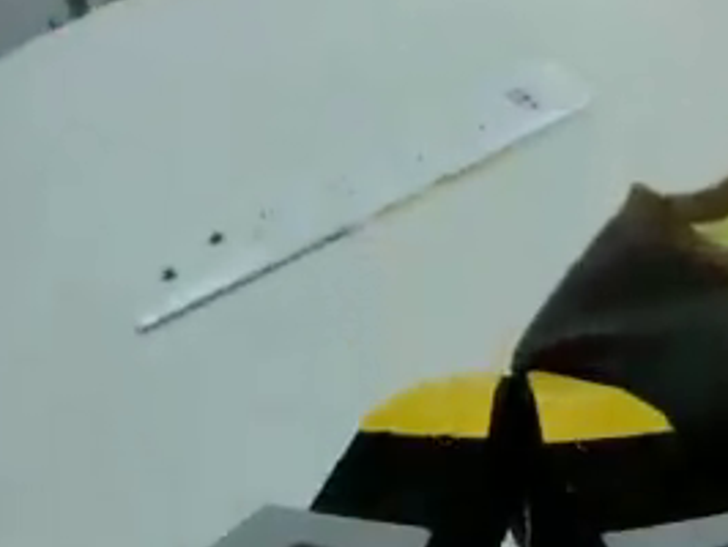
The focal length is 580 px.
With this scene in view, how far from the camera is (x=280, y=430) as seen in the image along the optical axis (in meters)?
0.227

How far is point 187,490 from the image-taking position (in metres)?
0.219

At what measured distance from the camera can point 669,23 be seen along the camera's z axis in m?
0.338

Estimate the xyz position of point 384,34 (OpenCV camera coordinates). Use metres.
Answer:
(0.011, -0.182, 0.419)

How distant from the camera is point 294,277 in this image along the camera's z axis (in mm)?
279

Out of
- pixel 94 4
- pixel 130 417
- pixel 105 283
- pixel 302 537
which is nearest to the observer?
pixel 302 537

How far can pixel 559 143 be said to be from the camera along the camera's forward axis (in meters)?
0.288

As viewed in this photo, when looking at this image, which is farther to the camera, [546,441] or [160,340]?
[160,340]

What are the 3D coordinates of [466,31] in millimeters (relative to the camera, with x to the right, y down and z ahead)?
(71, -175, 391)

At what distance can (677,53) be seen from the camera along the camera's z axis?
0.313 meters

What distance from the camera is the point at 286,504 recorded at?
0.205 meters

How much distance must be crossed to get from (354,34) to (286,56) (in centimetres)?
5.8

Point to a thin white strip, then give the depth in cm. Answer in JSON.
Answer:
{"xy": [354, 203], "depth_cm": 30.0}

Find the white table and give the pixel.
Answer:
(23, 389)

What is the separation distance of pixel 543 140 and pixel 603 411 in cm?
22.9

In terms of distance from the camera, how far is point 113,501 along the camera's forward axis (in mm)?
221

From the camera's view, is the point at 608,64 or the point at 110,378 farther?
the point at 608,64

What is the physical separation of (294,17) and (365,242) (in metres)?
0.296

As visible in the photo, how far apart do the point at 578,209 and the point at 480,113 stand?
98 millimetres
